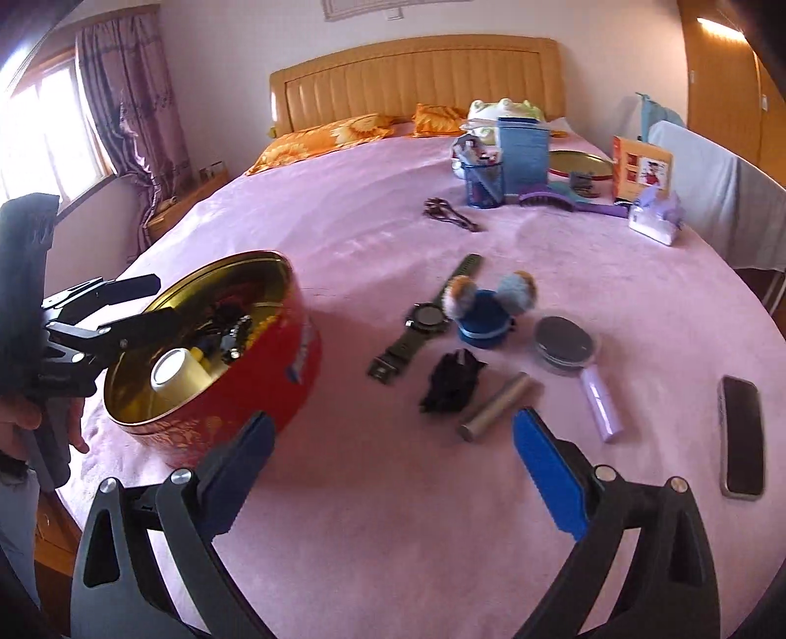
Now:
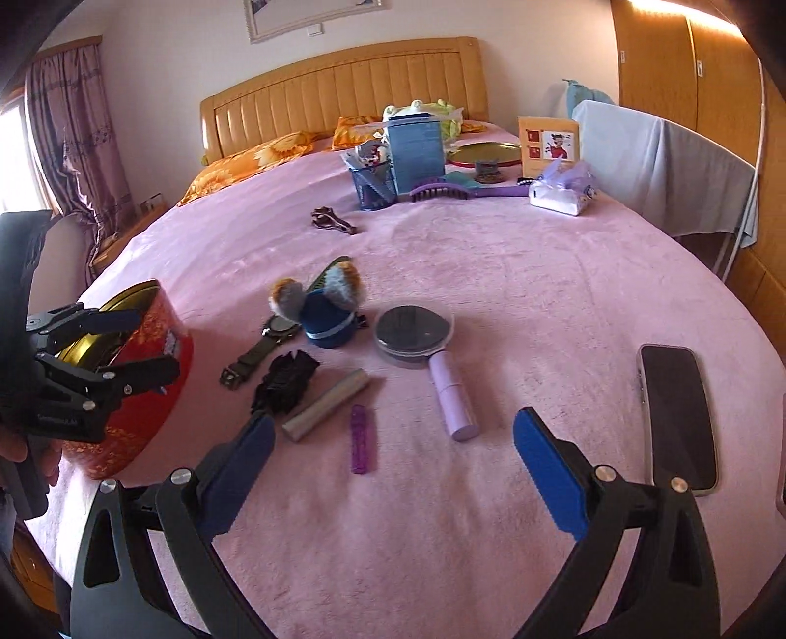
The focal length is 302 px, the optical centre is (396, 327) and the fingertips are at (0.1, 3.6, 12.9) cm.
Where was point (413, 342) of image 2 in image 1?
[570, 353]
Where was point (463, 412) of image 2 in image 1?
[616, 420]
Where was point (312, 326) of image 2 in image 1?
[476, 326]
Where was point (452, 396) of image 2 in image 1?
[607, 406]
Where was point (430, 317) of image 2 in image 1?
[576, 330]
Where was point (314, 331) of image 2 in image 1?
[475, 331]
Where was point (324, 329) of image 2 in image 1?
[486, 330]
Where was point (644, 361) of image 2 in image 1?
[724, 389]
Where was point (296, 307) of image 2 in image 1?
[469, 308]
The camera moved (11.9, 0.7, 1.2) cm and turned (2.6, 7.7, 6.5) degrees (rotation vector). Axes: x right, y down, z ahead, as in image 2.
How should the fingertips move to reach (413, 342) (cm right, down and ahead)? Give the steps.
Match in image 1: (570, 353)
Lens distortion: too large to triangulate
Depth ≈ 26.0 cm
Right of the camera = (x − centre x) × depth / focal length = (413 − 396) × 26.0 / 302 = 1.5 cm
Down from the camera = (y − centre y) × depth / focal length = (342 − 327) × 26.0 / 302 = 1.3 cm
Offset = (right, down, depth) − fingertips = (1.5, 1.3, 26.0) − (0.1, 3.6, 12.9) = (1.4, -2.3, 13.1) cm
Between the fingers? no
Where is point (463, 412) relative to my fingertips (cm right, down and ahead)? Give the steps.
Match in image 1: (616, 420)
Lens distortion: too large to triangulate
Depth ≈ 20.5 cm
Right of the camera ≈ 4.8 cm
Down from the camera ≈ 6.0 cm
Offset = (right, down, depth) − fingertips = (4.8, 6.0, 20.5) − (0.1, 3.6, 12.9) = (4.7, 2.4, 7.6) cm
Between the fingers? no
